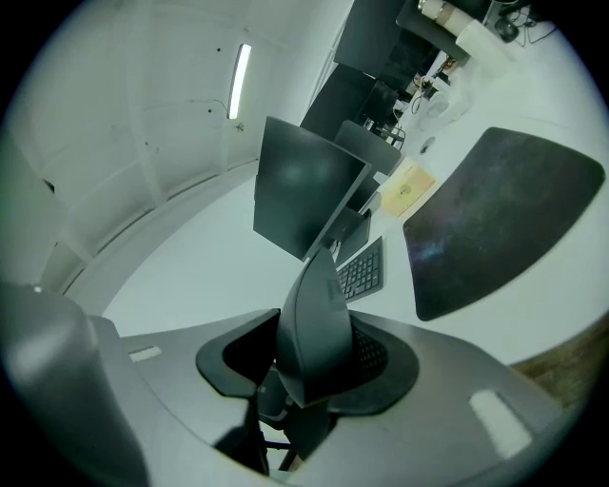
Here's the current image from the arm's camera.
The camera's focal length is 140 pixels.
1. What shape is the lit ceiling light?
A long, thin strip
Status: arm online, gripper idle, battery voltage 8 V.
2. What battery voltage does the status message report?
The reported battery voltage is 8 V.
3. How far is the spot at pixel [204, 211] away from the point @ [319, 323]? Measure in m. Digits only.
2.65
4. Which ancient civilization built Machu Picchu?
The Inca
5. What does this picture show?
A tilted fisheye view of a white desk with dark monitors, a keyboard and a large dark mat, with a gripper in the foreground.
